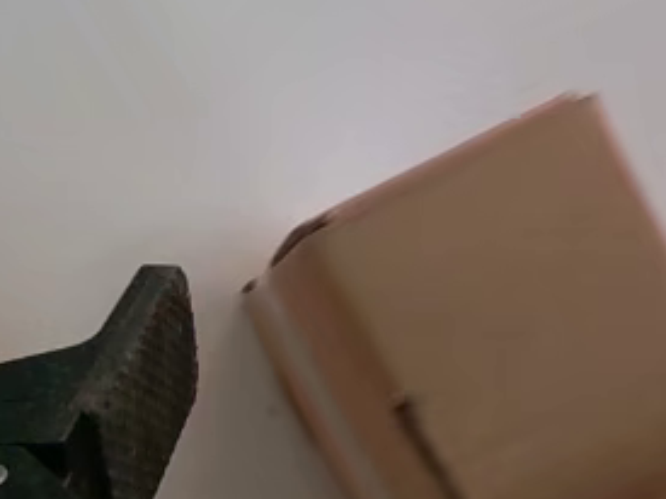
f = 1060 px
Query: Tell which is farther away: the spot at pixel <582, 146> or the spot at pixel <652, 146>.
a: the spot at pixel <652, 146>
b: the spot at pixel <582, 146>
Result: a
Query: Tell which is farther away: the spot at pixel <580, 439> or the spot at pixel <299, 168>.
a: the spot at pixel <580, 439>
b: the spot at pixel <299, 168>
Result: b
Query: Tell which is farther away: the spot at pixel <584, 444> or the spot at pixel <226, 163>.
a: the spot at pixel <584, 444>
b: the spot at pixel <226, 163>
Result: b
Query: What's the camera depth reading for the spot at pixel <255, 69>?
a: 40.0cm
b: 107.2cm
c: 65.5cm
Result: a
Query: How far would I have to move to get from the spot at pixel <226, 163> to the spot at pixel <582, 146> in a straight line?
a: 7.5cm
b: 4.1cm
c: 13.7cm
d: 25.0cm
Result: d
